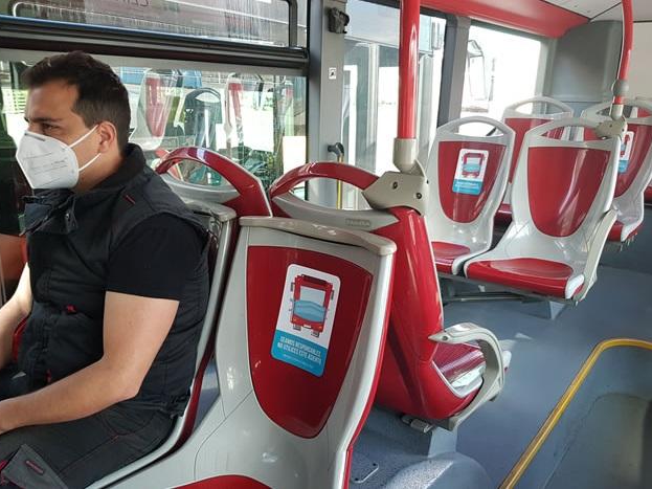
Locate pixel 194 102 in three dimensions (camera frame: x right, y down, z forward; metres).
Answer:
(-0.69, -0.75, 2.91)

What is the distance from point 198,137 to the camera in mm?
3020

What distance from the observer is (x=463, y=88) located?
15.5 feet

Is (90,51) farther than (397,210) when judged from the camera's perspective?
Yes

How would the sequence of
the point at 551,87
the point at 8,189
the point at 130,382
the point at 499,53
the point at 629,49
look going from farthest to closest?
the point at 551,87 > the point at 499,53 > the point at 629,49 > the point at 8,189 > the point at 130,382

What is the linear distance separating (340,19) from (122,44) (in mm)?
1432

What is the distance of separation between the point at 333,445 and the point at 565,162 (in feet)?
8.66

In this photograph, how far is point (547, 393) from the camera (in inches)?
108

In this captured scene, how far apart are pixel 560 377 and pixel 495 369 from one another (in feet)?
4.43

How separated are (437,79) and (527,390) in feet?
9.12

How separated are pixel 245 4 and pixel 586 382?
273cm

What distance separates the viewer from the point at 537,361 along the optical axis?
3.05 meters

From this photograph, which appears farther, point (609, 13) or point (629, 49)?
point (609, 13)

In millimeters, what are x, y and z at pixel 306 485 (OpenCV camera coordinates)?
(-46, 553, 1275)

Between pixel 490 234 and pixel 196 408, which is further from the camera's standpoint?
pixel 490 234

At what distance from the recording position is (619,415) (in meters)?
3.19

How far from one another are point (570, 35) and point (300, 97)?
13.7ft

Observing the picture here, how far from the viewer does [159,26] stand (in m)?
2.56

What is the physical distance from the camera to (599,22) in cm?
597

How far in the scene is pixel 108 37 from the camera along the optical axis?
7.38 ft

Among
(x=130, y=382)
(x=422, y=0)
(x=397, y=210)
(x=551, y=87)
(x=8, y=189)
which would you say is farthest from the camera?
(x=551, y=87)

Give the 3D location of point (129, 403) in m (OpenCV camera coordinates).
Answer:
(-0.48, 0.39, 1.36)

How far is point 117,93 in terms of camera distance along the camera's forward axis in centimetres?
135
